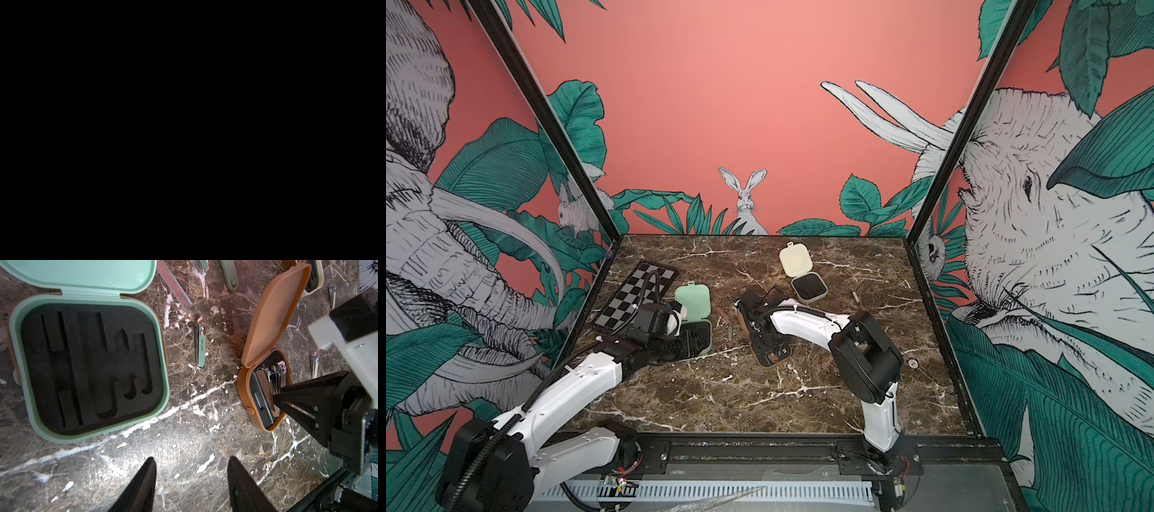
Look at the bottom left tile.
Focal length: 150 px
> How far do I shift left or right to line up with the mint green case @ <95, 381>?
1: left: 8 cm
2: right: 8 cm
1
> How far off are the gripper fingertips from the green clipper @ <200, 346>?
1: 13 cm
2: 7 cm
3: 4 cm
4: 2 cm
1
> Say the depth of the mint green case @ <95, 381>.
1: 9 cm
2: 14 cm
2
